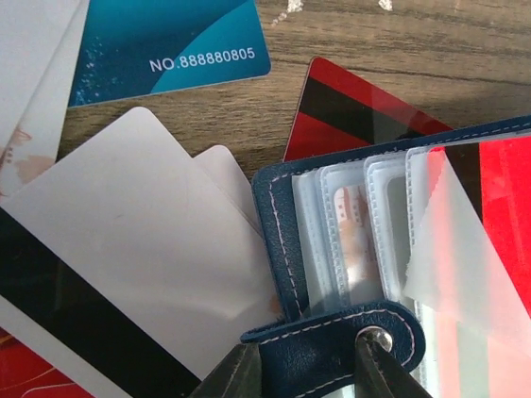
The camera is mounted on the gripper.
**Question:** As seen in this image, should the gripper go down or up to get clear of the white VIP card near 30,153?
**Answer:** Down.

**Question:** Is the gripper on the left-hand side of the blue numbered card near 144,46? Reply YES or NO.
**Answer:** NO.

**Question:** If the robot picked up the white VIP card near 30,153, would it need to carry it left or right to reach the blue numbered card near 144,46?
**Answer:** Right.

